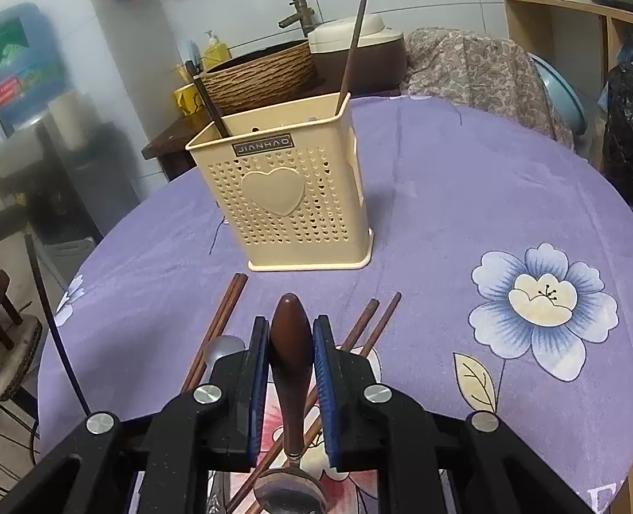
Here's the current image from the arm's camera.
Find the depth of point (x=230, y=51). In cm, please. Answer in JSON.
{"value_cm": 114.7}
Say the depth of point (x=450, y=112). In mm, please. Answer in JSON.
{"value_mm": 544}
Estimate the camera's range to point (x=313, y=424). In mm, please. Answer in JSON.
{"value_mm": 224}
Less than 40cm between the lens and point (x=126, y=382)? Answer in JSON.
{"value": true}
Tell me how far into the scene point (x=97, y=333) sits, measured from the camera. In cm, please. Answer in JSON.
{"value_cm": 35.3}
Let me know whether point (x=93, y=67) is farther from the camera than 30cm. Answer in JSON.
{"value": true}
